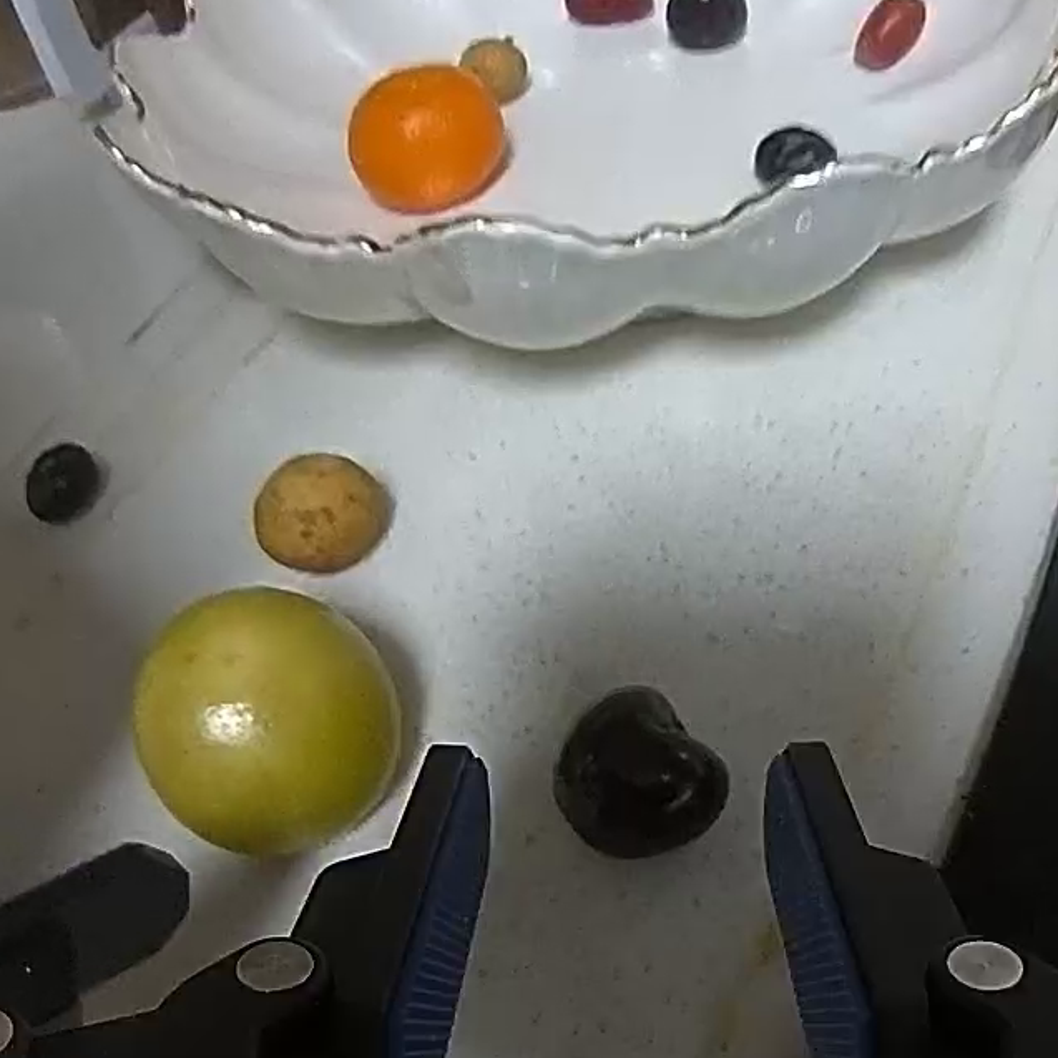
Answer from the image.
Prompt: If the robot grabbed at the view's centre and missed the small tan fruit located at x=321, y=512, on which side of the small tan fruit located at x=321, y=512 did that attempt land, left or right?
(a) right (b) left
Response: a

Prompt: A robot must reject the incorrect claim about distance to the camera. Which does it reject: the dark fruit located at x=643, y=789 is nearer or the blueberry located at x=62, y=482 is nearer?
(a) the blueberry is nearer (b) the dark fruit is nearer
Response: a

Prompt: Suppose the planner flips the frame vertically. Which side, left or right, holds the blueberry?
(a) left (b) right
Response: a

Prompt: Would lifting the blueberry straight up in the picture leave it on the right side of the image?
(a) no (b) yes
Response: a

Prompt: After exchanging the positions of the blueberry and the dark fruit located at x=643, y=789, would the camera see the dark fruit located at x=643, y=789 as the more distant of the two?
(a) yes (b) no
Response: a

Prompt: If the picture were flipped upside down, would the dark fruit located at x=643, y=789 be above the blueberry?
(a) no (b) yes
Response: b

